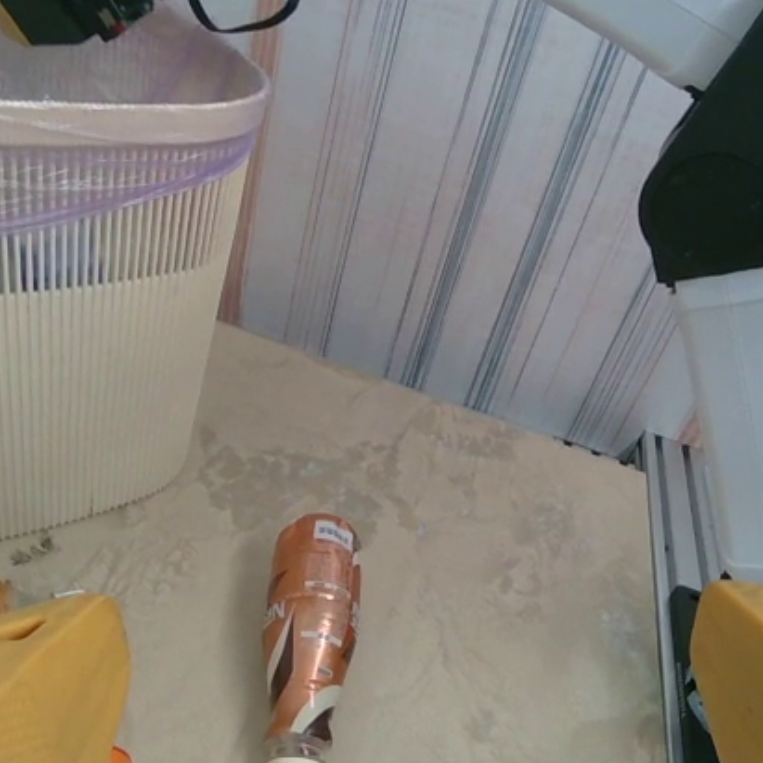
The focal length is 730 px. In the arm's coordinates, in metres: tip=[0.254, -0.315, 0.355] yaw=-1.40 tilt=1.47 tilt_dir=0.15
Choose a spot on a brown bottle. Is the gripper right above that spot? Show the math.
Brown bottle: at (314, 626)
Where the gripper would land: below the picture
Offset right in the picture: about 0.013 m
Offset up in the picture: about 0.209 m
Picture right, in the arm's axes = (cos(yaw), sin(yaw)) = (cos(-1.40), sin(-1.40)) = (0.170, -0.985)
Picture up, in the arm's axes = (-sin(yaw), cos(yaw)) = (0.985, 0.170)
Move = offset right * picture right + offset up * picture up = 0.013 * (0.170, -0.985) + 0.209 * (0.985, 0.170) = (0.208, 0.023) m
Goal = tip + move = (0.254, -0.315) + (0.208, 0.023) = (0.462, -0.292) m
Distance to move = sqrt(0.208^2 + 0.023^2) = 0.209 m
Lined up (within 0.02 m)? 0.209 >= 0.02, so no
